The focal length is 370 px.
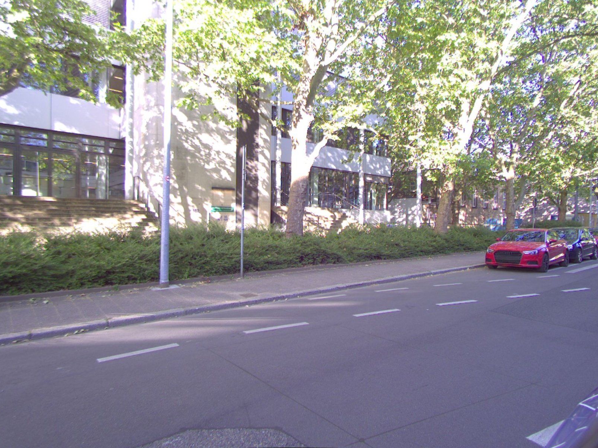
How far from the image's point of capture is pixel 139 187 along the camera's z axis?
55.1ft

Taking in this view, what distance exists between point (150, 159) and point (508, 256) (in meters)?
14.6

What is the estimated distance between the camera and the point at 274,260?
10.2 m

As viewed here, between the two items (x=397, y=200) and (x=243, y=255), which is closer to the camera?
(x=243, y=255)

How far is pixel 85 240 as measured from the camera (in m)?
8.30

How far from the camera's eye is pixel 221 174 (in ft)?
58.9

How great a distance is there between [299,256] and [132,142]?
10.0 meters

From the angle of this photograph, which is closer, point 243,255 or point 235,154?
point 243,255

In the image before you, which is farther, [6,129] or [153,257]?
[6,129]

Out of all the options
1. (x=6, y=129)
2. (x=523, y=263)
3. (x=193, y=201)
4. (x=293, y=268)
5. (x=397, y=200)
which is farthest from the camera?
(x=397, y=200)

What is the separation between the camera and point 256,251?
10209 mm

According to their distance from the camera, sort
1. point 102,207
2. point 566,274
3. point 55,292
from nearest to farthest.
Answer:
point 55,292 < point 566,274 < point 102,207

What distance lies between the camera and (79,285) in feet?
23.5

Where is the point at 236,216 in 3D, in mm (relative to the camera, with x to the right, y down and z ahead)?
(-3144, -354, 18622)

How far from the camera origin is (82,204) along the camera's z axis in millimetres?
14467

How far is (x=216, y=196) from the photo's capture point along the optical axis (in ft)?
58.4

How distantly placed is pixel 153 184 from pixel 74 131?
218 inches

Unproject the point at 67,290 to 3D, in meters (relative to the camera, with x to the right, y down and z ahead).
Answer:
(-4.36, 1.20, 6.93)

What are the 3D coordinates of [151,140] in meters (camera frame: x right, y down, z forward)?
(-6.58, -3.60, 16.39)

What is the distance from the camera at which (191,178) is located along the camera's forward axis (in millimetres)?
16925

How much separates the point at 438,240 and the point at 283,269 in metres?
8.60

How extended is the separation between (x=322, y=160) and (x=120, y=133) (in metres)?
14.9

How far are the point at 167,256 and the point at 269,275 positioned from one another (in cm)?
275
